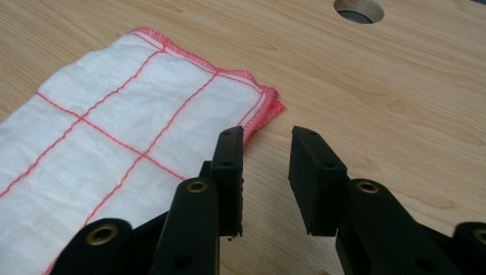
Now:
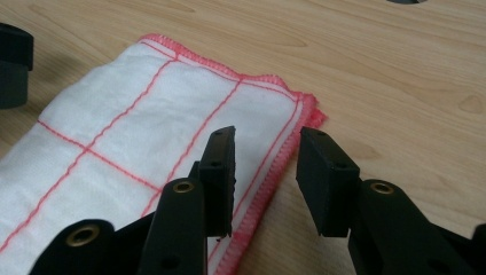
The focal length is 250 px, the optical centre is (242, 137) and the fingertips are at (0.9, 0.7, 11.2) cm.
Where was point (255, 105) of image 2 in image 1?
[227, 93]
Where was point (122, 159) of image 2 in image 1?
[111, 128]
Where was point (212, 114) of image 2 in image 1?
[191, 97]
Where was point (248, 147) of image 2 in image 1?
[218, 125]
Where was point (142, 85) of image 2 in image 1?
[132, 70]
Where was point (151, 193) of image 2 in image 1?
[136, 156]
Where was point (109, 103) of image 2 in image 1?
[102, 82]
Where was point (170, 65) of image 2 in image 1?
[157, 55]
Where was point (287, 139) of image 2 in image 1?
[249, 120]
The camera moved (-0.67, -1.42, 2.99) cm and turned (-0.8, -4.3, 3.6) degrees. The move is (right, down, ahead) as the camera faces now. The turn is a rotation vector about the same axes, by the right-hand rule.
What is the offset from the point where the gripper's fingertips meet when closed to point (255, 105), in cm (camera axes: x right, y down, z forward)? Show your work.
In image 1: (227, 93)
Lens distortion: small
Without the rotation = (227, 93) rotated by (0.8, 4.3, -3.6) degrees = (243, 90)
Disparity in y = 90 - 105 = -15 px
Pixels from centre = 90 - 137 = -47 px
Depth = (focal length × move down - pixels from centre × move ahead) / disparity = (250 × (-1.42) - (-47) × 2.99) / (-15) = (-355 - (-140.53)) / (-15) = -214.47 / (-15) = 14.3 cm
Right of the camera = (x - centre x) × depth / focal length = (255 - 242) × 14.3 / 250 = 0.7 cm
Down from the camera = (y - centre y) × depth / focal length = (105 - 137) × 14.3 / 250 = -1.8 cm
Offset = (right, down, depth) - fingertips = (0.7, -1.8, 14.3) - (0.9, 0.7, 11.2) = (-0.2, -2.5, 3.1) cm
Between the fingers? no
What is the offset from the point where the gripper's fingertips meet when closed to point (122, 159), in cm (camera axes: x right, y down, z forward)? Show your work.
In image 1: (111, 128)
Lens distortion: small
Without the rotation = (111, 128) rotated by (0.8, 4.3, -3.6) degrees = (134, 132)
Disparity in y = 132 - 159 = -27 px
Pixels from centre = 132 - 137 = -5 px
Depth = (focal length × move down - pixels from centre × move ahead) / disparity = (250 × (-1.42) - (-5) × 2.99) / (-27) = (-355 - (-14.95)) / (-27) = -340.05 / (-27) = 12.6 cm
Right of the camera = (x - centre x) × depth / focal length = (122 - 242) × 12.6 / 250 = -6.0 cm
Down from the camera = (y - centre y) × depth / focal length = (159 - 137) × 12.6 / 250 = 1.1 cm
Offset = (right, down, depth) - fingertips = (-6.0, 1.1, 12.6) - (0.9, 0.7, 11.2) = (-6.9, 0.4, 1.4) cm
Between the fingers? no
